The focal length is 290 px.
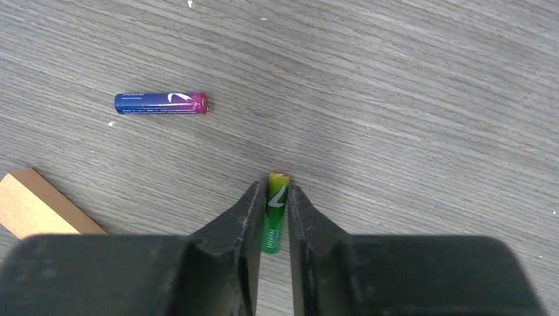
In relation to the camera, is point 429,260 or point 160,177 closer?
point 429,260

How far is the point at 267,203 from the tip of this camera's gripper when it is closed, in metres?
0.009

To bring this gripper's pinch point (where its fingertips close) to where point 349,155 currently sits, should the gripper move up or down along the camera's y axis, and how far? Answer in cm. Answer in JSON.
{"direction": "up", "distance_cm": 1.9}

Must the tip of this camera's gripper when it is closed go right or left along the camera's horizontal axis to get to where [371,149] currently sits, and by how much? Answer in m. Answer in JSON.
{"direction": "right", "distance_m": 0.050}

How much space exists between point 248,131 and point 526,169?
14.8 cm

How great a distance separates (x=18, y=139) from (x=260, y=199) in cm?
13.7

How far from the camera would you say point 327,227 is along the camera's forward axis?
0.09 meters

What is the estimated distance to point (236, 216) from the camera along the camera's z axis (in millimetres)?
98

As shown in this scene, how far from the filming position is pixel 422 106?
145 mm

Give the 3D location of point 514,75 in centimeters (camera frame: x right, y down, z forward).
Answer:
(11.7, -4.2, 14.2)

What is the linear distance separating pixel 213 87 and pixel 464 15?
12.8 cm

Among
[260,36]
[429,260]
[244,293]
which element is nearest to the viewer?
[429,260]

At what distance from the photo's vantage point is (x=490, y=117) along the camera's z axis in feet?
0.48

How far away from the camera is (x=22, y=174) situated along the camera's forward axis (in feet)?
0.47

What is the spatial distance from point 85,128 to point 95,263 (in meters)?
0.14

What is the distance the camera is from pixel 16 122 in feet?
0.49

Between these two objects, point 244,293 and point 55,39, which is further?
point 55,39

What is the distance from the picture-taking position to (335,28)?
13.9cm

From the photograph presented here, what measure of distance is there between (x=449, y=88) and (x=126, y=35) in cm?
16.4

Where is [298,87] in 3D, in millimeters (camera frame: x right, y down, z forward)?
(9, -36, 144)

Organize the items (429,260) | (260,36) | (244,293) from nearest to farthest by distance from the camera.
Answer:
1. (429,260)
2. (244,293)
3. (260,36)

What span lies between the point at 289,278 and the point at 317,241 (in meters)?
0.10

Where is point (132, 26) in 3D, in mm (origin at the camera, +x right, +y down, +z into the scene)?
(-74, -66, 140)

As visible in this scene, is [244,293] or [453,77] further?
[453,77]

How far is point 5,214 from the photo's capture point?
143 millimetres

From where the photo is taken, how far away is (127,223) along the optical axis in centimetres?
15.7

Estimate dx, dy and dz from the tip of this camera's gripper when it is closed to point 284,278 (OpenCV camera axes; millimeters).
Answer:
(5, 51, 12)
